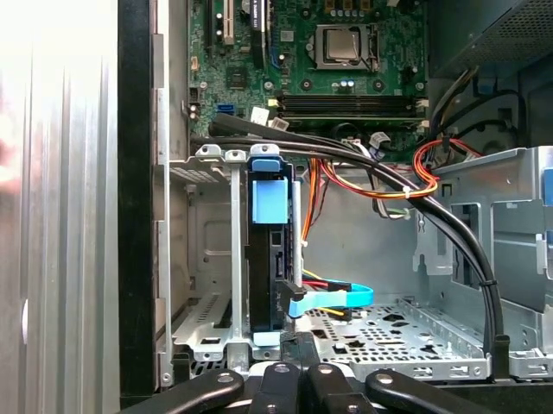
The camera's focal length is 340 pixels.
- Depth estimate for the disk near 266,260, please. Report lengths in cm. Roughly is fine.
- around 21 centimeters
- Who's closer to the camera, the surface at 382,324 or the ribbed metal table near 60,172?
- the surface at 382,324
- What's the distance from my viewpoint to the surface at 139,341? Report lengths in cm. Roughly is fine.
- around 19 centimeters
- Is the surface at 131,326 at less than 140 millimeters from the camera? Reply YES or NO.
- NO
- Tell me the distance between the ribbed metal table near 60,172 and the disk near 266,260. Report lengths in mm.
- around 276 millimeters
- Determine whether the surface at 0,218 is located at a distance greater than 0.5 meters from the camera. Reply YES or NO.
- NO
